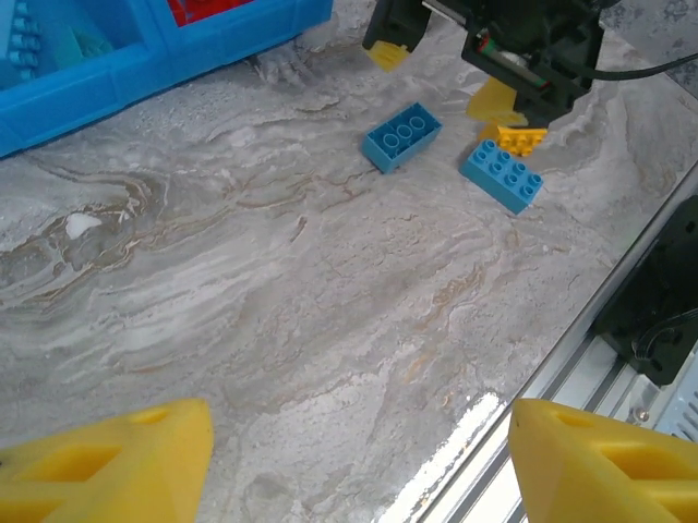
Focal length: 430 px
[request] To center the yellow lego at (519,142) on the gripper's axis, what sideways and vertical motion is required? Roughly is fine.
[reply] 14 centimeters right / 1 centimeter up.
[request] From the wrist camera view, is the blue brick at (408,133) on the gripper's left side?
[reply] No.
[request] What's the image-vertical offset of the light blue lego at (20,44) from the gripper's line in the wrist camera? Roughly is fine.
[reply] 8 centimeters up.
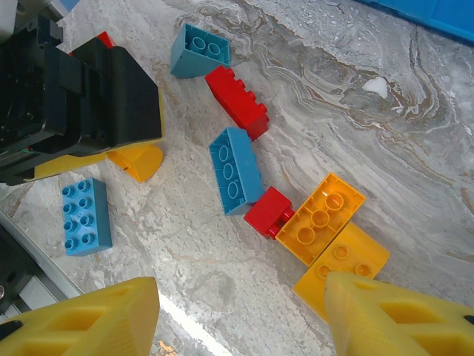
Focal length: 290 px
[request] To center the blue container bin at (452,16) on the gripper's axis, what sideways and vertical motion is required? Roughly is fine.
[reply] 16 centimeters right / 9 centimeters up.
